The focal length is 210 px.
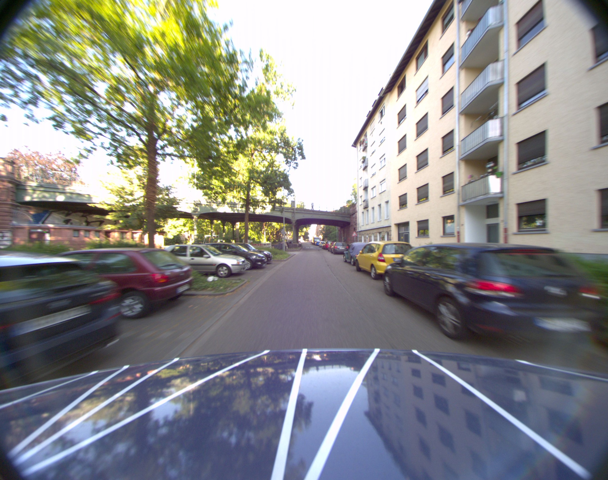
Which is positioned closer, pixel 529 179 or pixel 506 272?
pixel 506 272

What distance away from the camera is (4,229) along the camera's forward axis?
53.0 feet

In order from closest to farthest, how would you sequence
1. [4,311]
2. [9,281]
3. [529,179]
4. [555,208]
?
[4,311], [9,281], [555,208], [529,179]

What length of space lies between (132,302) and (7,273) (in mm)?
2050

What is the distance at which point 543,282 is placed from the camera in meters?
2.64

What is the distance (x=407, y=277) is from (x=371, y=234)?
25.1m

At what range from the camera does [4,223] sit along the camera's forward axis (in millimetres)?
16135

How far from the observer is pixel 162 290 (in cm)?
417

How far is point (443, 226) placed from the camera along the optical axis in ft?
47.8

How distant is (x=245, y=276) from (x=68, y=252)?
853 centimetres

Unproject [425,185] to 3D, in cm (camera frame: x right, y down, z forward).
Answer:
(926, -438, 1640)

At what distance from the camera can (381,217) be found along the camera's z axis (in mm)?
26176

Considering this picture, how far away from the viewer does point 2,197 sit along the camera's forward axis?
1604 centimetres

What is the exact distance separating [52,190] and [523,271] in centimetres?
2944

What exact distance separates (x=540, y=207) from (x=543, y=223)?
686 millimetres

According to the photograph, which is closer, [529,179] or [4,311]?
[4,311]

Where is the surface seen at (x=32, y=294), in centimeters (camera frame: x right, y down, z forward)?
(-280, 54, 219)

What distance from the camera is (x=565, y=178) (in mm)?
7818

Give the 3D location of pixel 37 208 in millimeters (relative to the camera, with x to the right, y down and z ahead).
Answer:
(-23218, -2981, 18495)

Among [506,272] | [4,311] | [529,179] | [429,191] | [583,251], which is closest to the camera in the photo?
[4,311]

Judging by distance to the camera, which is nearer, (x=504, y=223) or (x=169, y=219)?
(x=504, y=223)

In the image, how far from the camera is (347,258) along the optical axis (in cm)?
1528

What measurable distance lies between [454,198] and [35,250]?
21.5m
